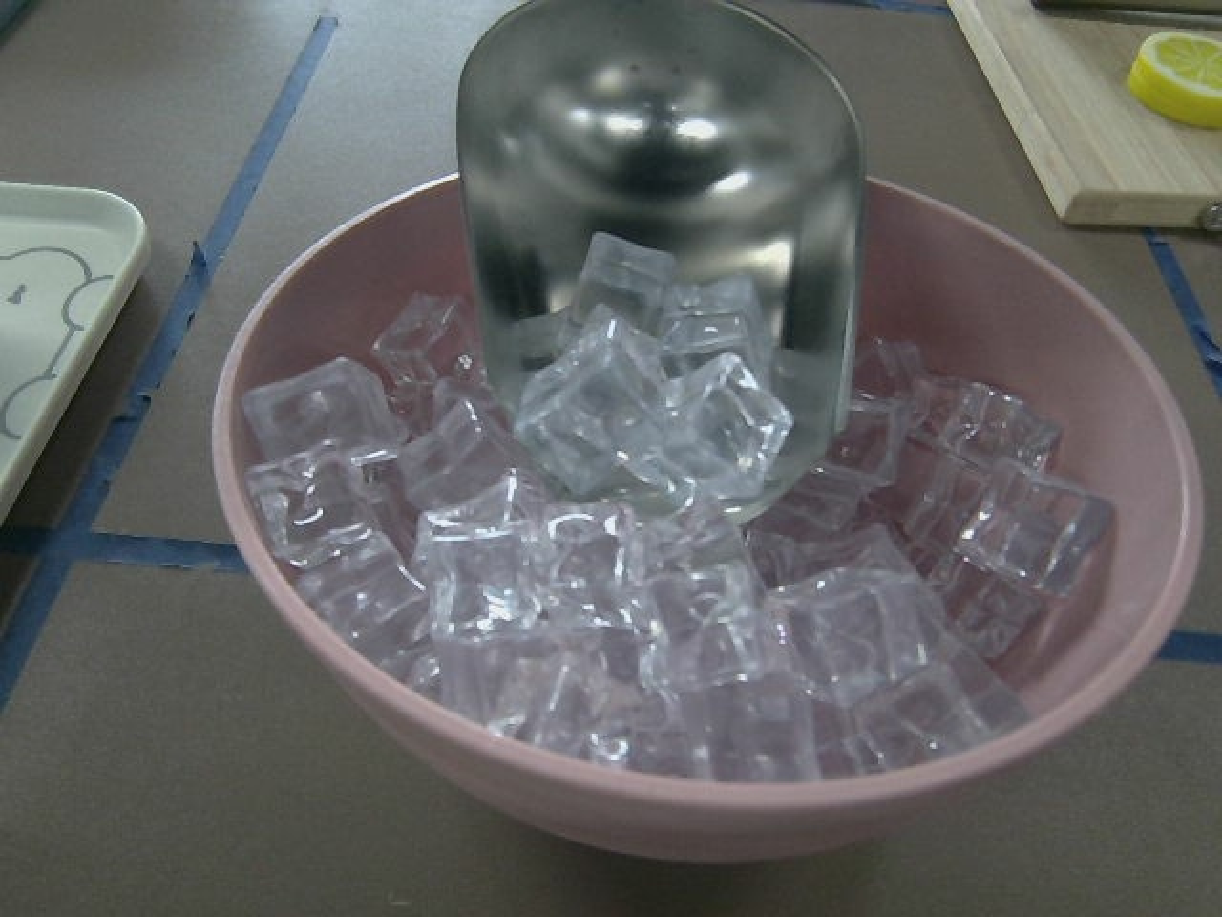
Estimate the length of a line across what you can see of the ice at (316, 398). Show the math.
Actual span ≈ 1.8 cm
Edges: (306, 371), (333, 446)
Span in the image = sqrt((333 - 306)^2 + (446 - 371)^2) = 80 px
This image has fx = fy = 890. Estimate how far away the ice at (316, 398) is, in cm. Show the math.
Depth = focal length * actual span / span in the image = 890 * 1.8 / 80 = 20.0 cm
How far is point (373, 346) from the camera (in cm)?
22.5
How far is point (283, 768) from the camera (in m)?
0.23
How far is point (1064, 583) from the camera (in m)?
0.20
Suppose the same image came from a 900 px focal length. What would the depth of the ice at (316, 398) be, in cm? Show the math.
Depth = focal length * actual span / span in the image = 900 * 1.8 / 80 = 20.2 cm
